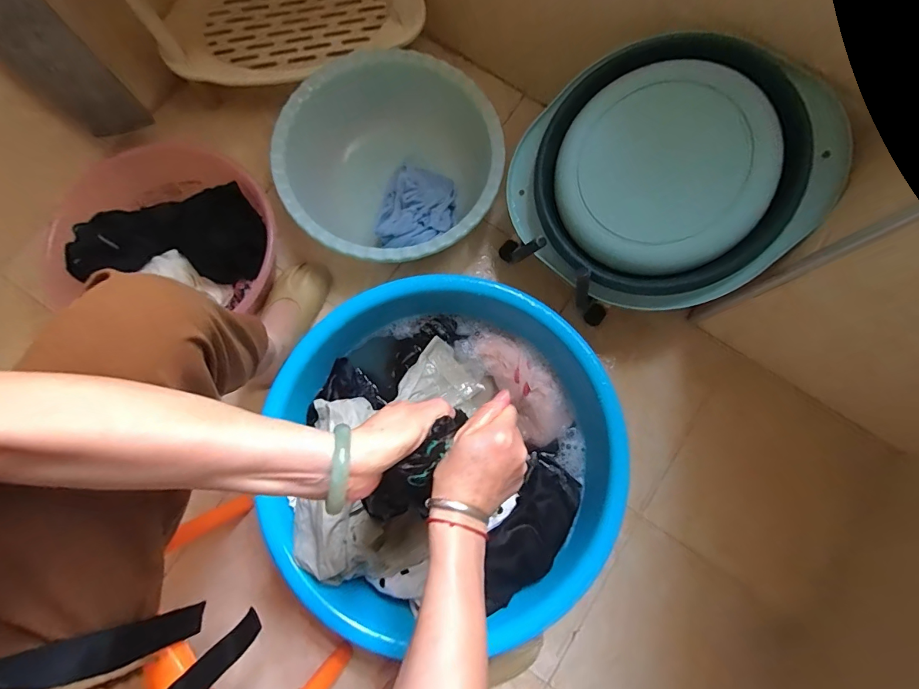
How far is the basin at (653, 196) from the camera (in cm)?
58.9
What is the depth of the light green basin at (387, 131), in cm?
78.1
